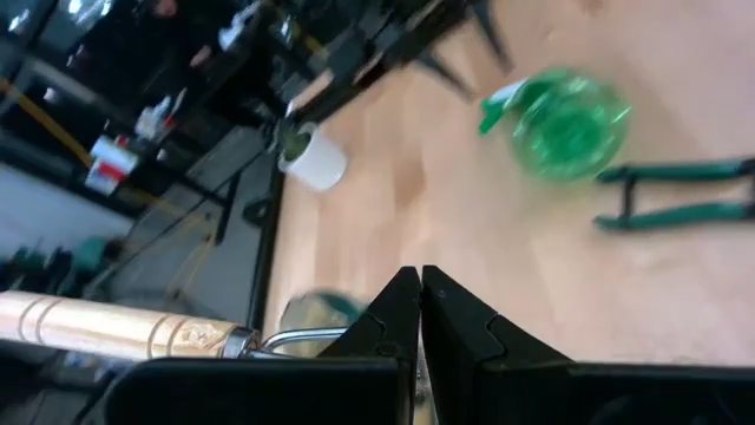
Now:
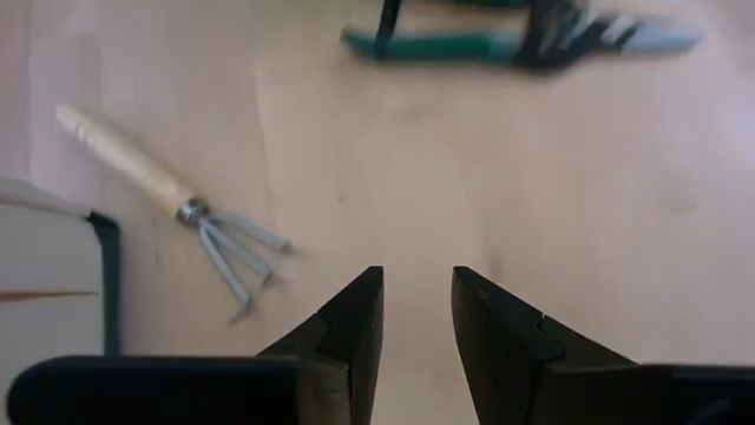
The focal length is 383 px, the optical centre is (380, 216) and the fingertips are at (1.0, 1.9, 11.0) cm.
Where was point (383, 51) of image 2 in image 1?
[626, 224]
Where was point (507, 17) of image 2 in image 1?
[729, 187]
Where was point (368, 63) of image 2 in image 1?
[616, 233]
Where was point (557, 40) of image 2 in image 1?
out of view
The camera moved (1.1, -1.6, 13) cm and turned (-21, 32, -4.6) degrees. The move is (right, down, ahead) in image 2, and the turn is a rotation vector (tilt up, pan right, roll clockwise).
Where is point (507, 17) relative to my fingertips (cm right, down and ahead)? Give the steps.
Same point in image 1: (729, 187)
Lens distortion: too large to triangulate
Depth ≈ 20.1 cm
Right of the camera ≈ 6.7 cm
Down from the camera ≈ -10.6 cm
Offset = (right, down, depth) − fingertips = (6.7, -10.6, 20.1) − (1.0, 1.9, 11.0) = (5.7, -12.5, 9.1) cm
Would closing now pinch that exact spot? no
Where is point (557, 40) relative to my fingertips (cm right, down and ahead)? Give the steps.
Same point in image 1: out of view, so can't triangulate
Depth ≈ 18.8 cm
Right of the camera = (x − centre x) × depth / focal length = (557 − 380) × 18.8 / 383 = 8.7 cm
Down from the camera = (y − centre y) × depth / focal length = (40 − 216) × 18.8 / 383 = -8.6 cm
Offset = (right, down, depth) − fingertips = (8.7, -8.6, 18.8) − (1.0, 1.9, 11.0) = (7.7, -10.5, 7.8) cm
Would closing now pinch that exact spot? no
